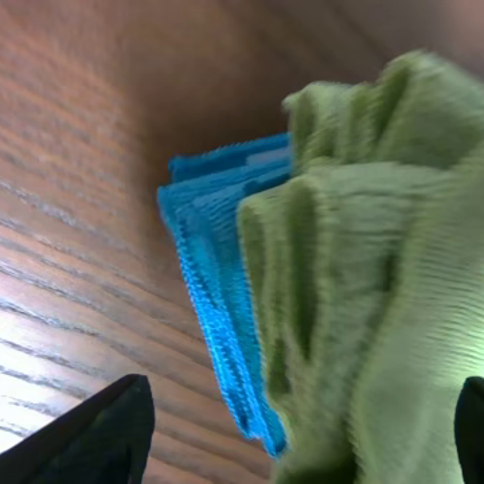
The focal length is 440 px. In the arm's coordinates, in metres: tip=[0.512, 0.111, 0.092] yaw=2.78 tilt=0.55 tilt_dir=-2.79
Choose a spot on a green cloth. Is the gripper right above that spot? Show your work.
Green cloth: pixel (429, 167)
Spot straight below the gripper: (214, 314)
Offset right in the image: about 0.044 m
Offset up in the image: about 0.052 m
Image right, in the arm's axes = (cos(yaw), sin(yaw)) = (cos(2.78), sin(2.78)) = (-0.935, 0.354)
Image up, in the arm's axes = (-sin(yaw), cos(yaw)) = (-0.354, -0.935)
Move = offset right * image right + offset up * image up = 0.044 * (-0.935, 0.354) + 0.052 * (-0.354, -0.935) = (-0.060, -0.033) m
Goal = tip + move = (0.512, 0.111) + (-0.060, -0.033) = (0.452, 0.078) m
Distance to move = sqrt((-0.060)^2 + (-0.033)^2) = 0.068 m
Lined up (within 0.02 m)? 0.068 >= 0.02, so no
